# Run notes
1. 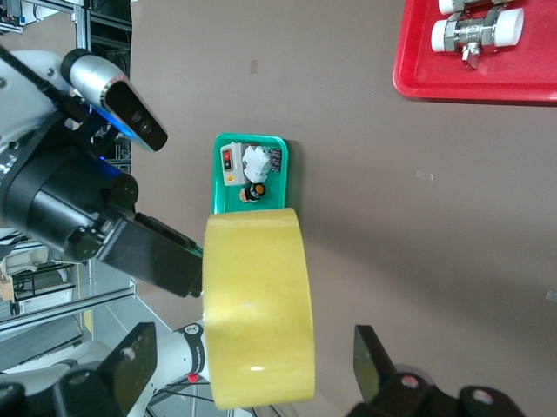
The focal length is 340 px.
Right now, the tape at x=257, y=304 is 1.0 in from the gripper tips.
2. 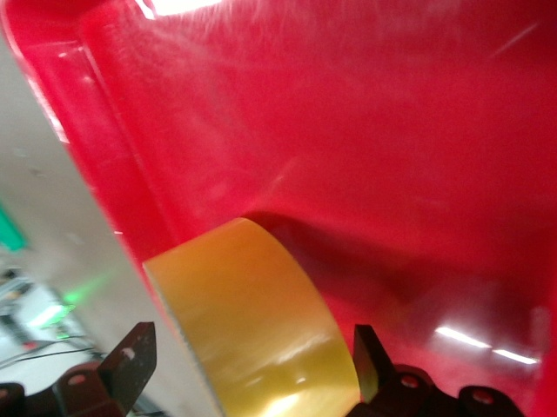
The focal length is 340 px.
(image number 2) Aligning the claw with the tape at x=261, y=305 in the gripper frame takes 0.1 in right and 1.1 in up.
